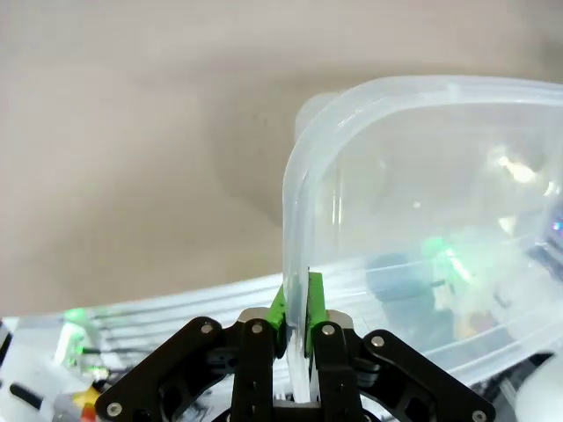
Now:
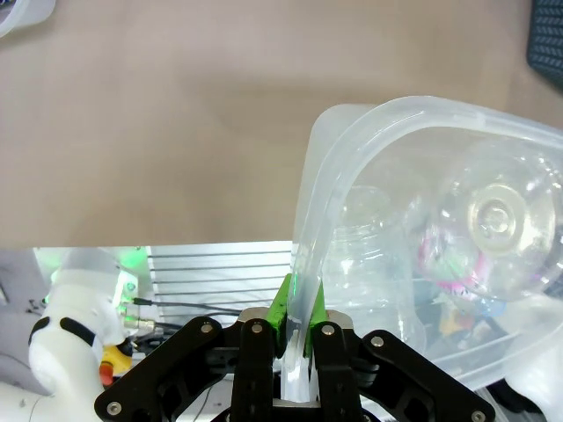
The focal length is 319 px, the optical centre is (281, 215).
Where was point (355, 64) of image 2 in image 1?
[154, 43]
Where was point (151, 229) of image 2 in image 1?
[31, 300]
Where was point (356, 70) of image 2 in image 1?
[158, 52]
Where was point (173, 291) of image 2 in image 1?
[122, 336]
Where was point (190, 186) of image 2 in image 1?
[38, 255]
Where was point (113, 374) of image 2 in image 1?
hidden
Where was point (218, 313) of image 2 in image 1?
hidden
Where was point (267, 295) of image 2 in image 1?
hidden
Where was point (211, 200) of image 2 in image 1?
[62, 266]
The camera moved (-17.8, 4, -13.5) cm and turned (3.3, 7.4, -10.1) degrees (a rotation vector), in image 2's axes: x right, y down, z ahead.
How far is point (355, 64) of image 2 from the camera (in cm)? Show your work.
Same point in image 1: (154, 43)
Lens distortion: too large to triangulate
Estimated depth ~ 32.6 cm
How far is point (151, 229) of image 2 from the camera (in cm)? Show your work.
Same point in image 1: (31, 300)
Lens distortion: too large to triangulate
Estimated depth ~ 37.0 cm
